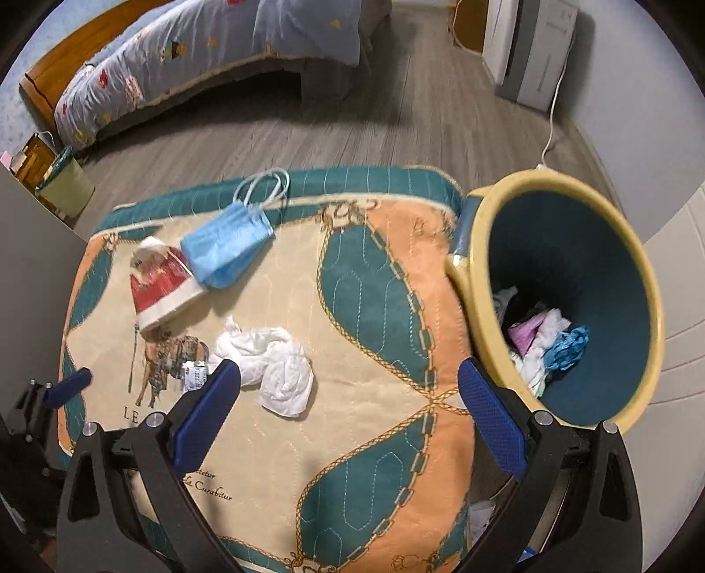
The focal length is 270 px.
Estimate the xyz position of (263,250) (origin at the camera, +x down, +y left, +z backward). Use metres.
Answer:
(-0.034, 0.076, -0.230)

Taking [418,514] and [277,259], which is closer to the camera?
[418,514]

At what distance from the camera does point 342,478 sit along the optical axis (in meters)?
0.150

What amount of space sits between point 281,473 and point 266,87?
115.3 centimetres

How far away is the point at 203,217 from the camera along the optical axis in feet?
0.814

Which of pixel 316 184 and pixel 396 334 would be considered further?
pixel 316 184

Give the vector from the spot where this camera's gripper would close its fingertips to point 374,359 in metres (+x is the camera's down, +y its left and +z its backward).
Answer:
(0.012, -0.016, -0.052)

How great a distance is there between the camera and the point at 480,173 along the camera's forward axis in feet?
1.788

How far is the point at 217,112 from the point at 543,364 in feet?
3.907

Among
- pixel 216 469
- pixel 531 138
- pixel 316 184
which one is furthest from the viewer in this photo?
pixel 531 138

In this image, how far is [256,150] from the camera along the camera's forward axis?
644mm

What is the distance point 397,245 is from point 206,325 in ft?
0.578

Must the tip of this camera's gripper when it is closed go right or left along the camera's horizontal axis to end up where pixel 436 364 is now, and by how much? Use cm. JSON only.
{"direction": "right", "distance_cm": 5.8}

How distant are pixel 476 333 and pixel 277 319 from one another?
5.76 inches

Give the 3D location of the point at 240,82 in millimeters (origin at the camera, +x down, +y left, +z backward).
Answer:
(-900, 474, -859)

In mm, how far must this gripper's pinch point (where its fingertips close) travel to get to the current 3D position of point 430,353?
71

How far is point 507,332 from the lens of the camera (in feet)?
1.075

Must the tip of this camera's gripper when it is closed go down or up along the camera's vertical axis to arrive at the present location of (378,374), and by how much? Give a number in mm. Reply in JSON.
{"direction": "down", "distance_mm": 22}

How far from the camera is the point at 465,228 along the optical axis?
0.192 meters

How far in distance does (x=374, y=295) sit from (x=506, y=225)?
0.535 feet

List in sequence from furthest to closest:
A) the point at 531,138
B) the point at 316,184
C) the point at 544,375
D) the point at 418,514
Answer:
the point at 531,138, the point at 544,375, the point at 316,184, the point at 418,514

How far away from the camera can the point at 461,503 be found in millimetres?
134

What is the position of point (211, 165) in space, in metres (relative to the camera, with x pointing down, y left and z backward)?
(-0.353, 0.395, -0.647)

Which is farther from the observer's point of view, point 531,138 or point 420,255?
point 531,138

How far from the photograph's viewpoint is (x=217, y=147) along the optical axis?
680 mm

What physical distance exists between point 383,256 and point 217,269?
134mm

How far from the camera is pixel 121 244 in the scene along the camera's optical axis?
0.256 meters
